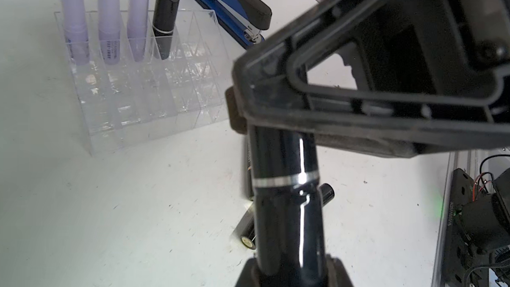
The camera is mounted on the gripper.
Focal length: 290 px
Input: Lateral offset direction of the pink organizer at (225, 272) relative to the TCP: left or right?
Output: I can't tell, because I don't see any pink organizer.
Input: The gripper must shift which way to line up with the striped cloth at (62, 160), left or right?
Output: I don't see a striped cloth.
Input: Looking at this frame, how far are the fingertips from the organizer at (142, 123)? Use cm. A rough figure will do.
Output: The organizer at (142, 123) is 26 cm away.
